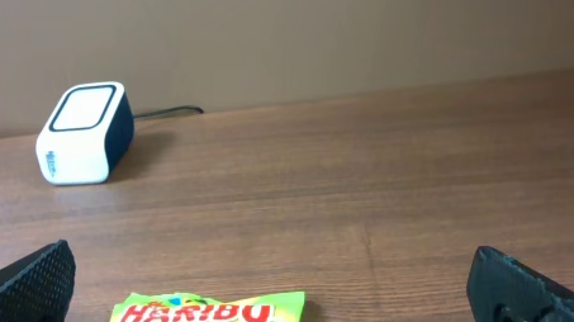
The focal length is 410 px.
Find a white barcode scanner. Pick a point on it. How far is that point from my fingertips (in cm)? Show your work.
Where the fingertips would meet: at (270, 264), depth ≈ 9.5 cm
White barcode scanner: at (88, 133), depth ≈ 48.2 cm
Forward = object depth − fingertip depth = 48.2 − 9.5 = 38.7 cm
Right of the fingertips ≈ -21.5 cm
Down from the fingertips ≈ -1.1 cm
Total distance = √(forward² + right² + down²) = √(38.7² + (-21.5)² + (-1.1)²) = 44.3 cm
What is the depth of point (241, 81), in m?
0.629
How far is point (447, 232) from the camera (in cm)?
34.8
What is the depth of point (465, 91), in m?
0.593
